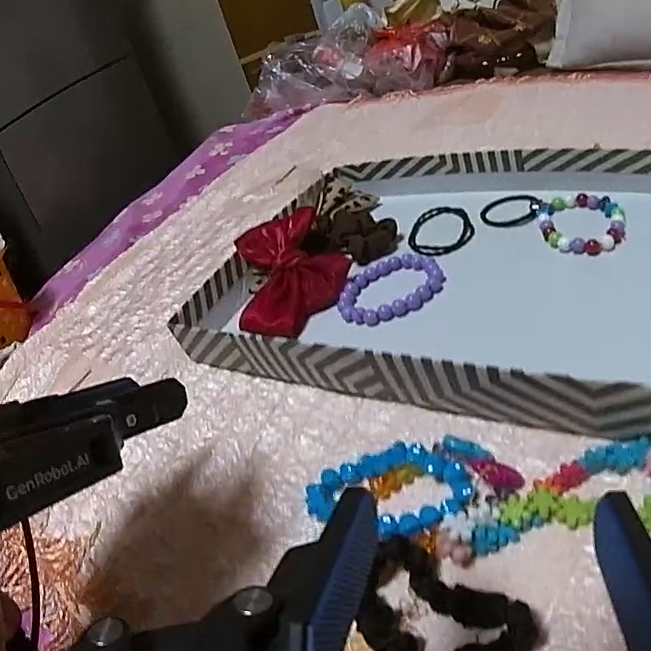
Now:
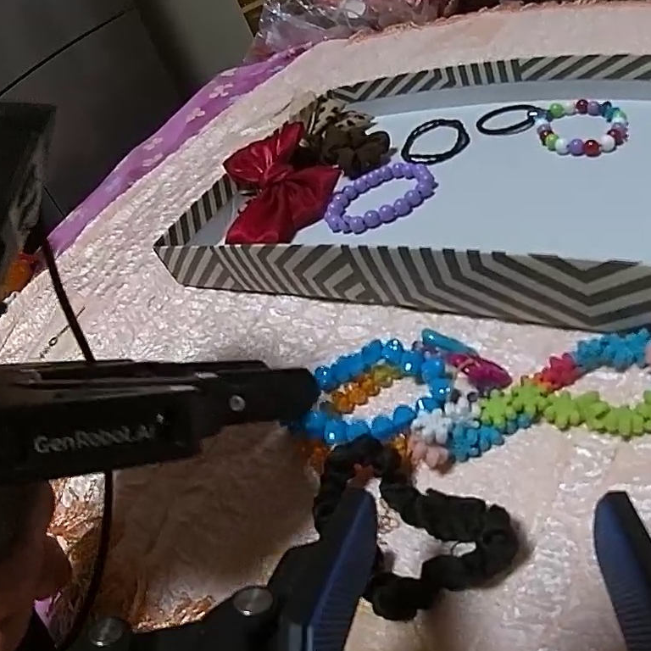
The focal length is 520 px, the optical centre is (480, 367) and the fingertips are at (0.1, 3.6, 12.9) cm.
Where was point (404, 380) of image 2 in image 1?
[425, 478]
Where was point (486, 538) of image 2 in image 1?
[511, 630]
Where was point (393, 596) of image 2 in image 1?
out of view
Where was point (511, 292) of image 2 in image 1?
[525, 403]
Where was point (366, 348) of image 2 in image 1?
[391, 450]
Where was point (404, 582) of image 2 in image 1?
out of view
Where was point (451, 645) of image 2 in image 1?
out of view
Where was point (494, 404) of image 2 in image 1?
[512, 508]
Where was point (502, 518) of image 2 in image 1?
[523, 611]
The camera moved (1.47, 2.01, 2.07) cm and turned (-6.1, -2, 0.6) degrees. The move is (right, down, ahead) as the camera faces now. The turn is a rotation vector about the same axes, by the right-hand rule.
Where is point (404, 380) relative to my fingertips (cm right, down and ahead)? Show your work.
Match in image 1: (425, 478)
Lens distortion: small
Corrected for the turn = (425, 478) rotated by (6.1, 2, -0.6) degrees = (445, 421)
Parallax in x = 445 − 404 = 41 px
Pixels from centre = 445 − 480 = -35 px
Depth = (focal length × move right − pixels from centre × move ahead) ÷ parallax = (520 × 1.47 − (-35) × 2.07) ÷ 41 = (764.4 − (-72.45)) ÷ 41 = 836.85 ÷ 41 = 20.4 cm
Right of the camera = (x − centre x) × depth ÷ focal length = (404 − 480) × 20.4 ÷ 520 = -3.0 cm
Down from the camera = (y − centre y) × depth ÷ focal length = (380 − 367) × 20.4 ÷ 520 = 0.5 cm
Offset = (right, down, depth) − fingertips = (-3.0, 0.5, 20.4) − (0.1, 3.6, 12.9) = (-3.1, -3.1, 7.5) cm
Between the fingers? no
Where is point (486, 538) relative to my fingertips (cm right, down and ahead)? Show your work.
Match in image 1: (511, 630)
Lens distortion: large, but it has little effect on this depth
Corrected for the turn = (511, 630) rotated by (6.1, 2, -0.6) degrees = (530, 564)
Parallax in x = 530 − 486 = 44 px
Pixels from centre = 530 − 480 = 50 px
Depth = (focal length × move right − pixels from centre × move ahead) ÷ parallax = (520 × 1.47 − 50 × 2.07) ÷ 44 = (764.4 − 103.5) ÷ 44 = 660.9 ÷ 44 = 15.0 cm
Right of the camera ≈ 0.2 cm
Down from the camera ≈ 5.1 cm
Offset = (right, down, depth) − fingertips = (0.2, 5.1, 15.0) − (0.1, 3.6, 12.9) = (0.1, 1.5, 2.1) cm
Between the fingers? no
